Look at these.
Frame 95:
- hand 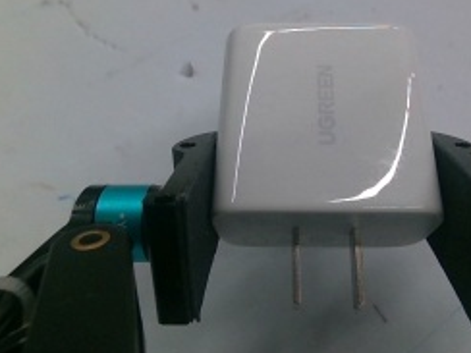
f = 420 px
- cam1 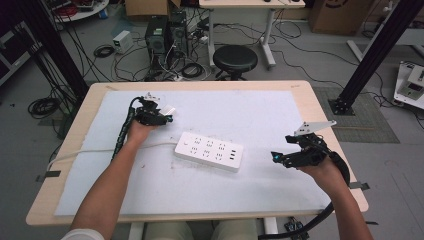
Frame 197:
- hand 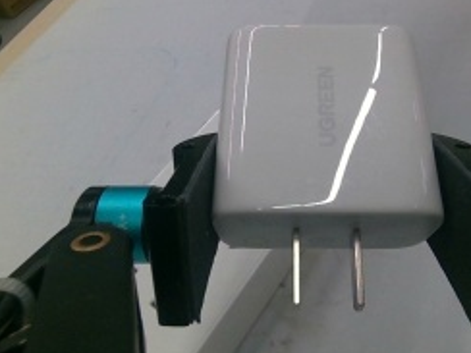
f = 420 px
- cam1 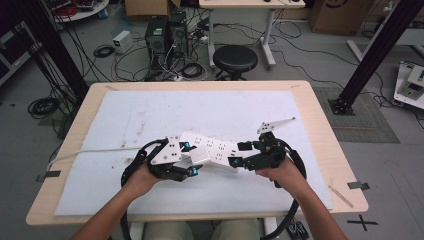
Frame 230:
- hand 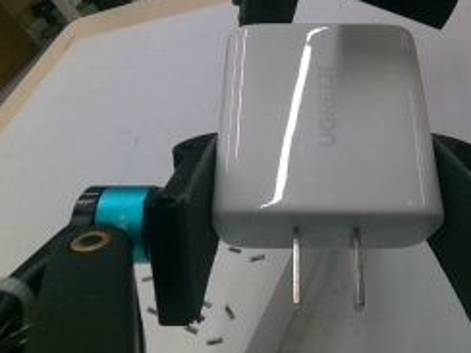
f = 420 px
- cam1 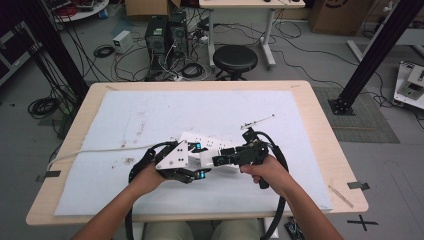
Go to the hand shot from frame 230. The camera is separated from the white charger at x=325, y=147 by 8 centimeters.
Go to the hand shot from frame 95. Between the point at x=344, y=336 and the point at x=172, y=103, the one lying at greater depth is the point at x=172, y=103.
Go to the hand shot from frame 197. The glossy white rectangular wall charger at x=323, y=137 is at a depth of 8 centimeters.
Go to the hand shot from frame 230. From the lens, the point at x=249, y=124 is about 8 centimeters away.
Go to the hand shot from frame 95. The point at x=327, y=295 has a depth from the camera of 11 centimeters.
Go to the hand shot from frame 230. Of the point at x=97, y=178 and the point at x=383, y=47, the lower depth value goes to the point at x=383, y=47.
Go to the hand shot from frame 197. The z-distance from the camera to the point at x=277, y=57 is 9 centimeters.
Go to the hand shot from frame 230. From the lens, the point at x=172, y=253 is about 7 centimeters away.
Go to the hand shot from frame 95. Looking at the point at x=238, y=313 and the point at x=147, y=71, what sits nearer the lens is the point at x=238, y=313.
